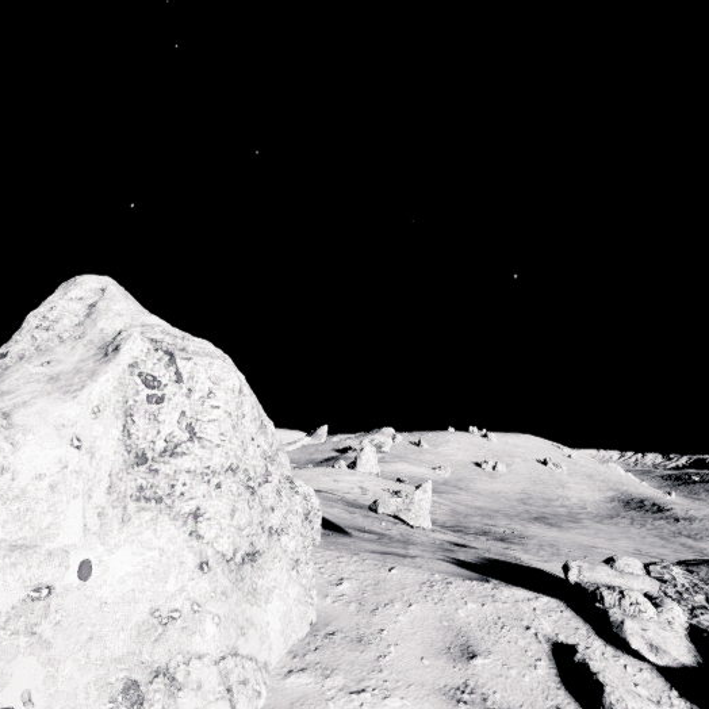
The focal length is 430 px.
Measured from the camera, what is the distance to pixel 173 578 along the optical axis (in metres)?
2.24

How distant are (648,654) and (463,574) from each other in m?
1.59

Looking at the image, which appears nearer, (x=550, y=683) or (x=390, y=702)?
(x=390, y=702)

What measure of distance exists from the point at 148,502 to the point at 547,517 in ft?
227

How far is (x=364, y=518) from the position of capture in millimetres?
7945

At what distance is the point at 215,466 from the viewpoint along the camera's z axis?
2.57 meters

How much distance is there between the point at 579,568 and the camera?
158 inches

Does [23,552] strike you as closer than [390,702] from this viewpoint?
Yes

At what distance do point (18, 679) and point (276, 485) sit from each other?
5.31 feet

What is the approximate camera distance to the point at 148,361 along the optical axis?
258 centimetres

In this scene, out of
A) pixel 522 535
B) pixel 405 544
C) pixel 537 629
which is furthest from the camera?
pixel 522 535

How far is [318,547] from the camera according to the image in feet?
14.6

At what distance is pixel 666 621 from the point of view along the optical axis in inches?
133

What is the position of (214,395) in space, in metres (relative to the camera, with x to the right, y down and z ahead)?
(-0.89, 0.27, 2.72)

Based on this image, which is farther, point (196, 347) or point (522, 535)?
point (522, 535)

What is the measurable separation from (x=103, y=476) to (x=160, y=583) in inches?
24.4

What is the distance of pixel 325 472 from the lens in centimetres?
4083

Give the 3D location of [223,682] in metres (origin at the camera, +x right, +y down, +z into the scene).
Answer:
(-0.65, 1.64, 2.15)

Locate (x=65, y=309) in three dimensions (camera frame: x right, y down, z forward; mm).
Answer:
(-2196, -333, 3248)

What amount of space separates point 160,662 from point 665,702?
3212 millimetres

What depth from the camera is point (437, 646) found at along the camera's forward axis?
9.83 ft

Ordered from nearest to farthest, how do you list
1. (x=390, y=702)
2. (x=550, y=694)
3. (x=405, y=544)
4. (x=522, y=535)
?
(x=390, y=702) → (x=550, y=694) → (x=405, y=544) → (x=522, y=535)

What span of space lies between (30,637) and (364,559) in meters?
2.86
